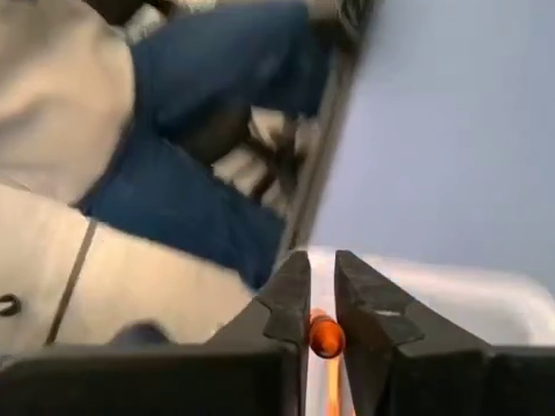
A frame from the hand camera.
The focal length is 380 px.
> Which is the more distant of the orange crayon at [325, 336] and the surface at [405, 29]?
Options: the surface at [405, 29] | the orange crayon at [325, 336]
the surface at [405, 29]
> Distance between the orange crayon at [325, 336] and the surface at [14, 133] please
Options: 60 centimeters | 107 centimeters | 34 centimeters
60 centimeters
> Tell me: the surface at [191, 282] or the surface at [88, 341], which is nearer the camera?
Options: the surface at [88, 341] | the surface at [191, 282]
the surface at [191, 282]
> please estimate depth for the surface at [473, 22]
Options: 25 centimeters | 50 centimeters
25 centimeters
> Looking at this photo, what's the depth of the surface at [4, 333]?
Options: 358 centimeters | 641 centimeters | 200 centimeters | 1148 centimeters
200 centimeters
